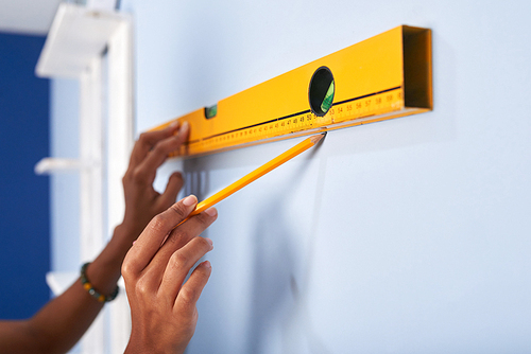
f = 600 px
Tell me whether the yellow spirit level is closer to the camera than point <276, 248>. Yes or no? -> Yes
Tell me how far into the scene point <247, 200> sits, measured from the camera. Roughly is fine. -> 80 cm
Could you estimate how far point <224, 212> is from the camera? Roughly is fine. -> 85 cm
